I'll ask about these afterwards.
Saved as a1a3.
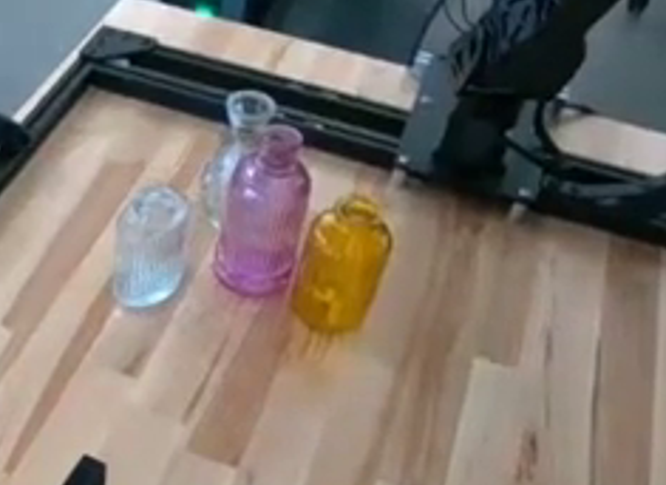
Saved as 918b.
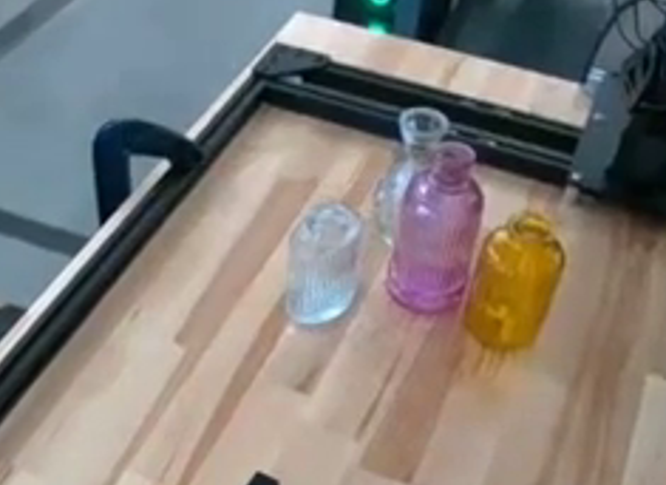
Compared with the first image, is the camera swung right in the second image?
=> No
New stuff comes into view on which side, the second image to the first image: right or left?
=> Right
